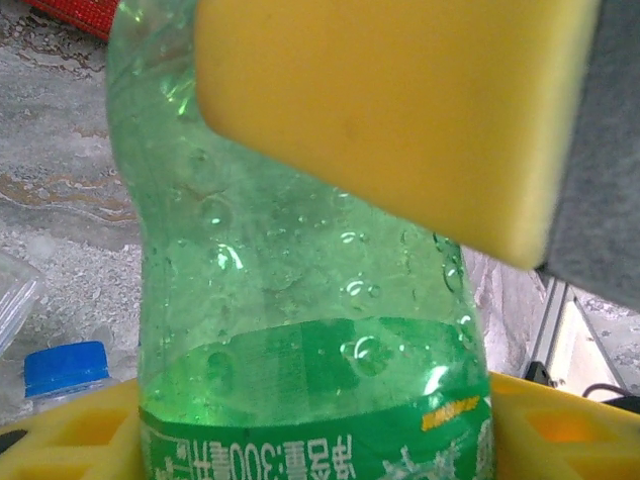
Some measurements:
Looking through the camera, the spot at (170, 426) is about 6cm away.
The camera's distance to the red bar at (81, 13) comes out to 22cm.
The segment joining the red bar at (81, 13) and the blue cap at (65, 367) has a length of 19cm.
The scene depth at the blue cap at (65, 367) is 16cm.
